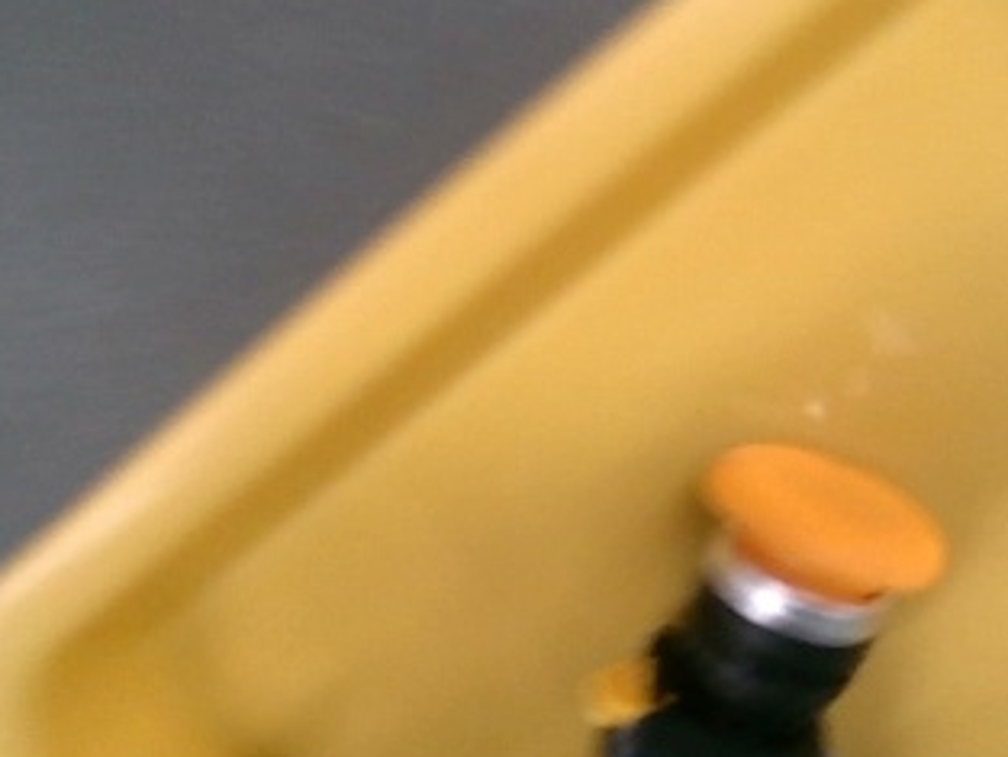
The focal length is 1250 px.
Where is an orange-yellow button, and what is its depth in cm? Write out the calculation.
Position in the image: (819, 523)
Edges: (710, 468), (932, 578)
Size in pixels = sqrt((932 - 710)**2 + (578 - 468)**2) = 248 px
Physical size ~ 4.1 cm
Distance = focal length * physical size / size in pixels = 1250 * 4.1 / 248 = 20.7 cm
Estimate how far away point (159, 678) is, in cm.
22.7
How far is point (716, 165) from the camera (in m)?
0.210
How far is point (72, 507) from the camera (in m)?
0.235
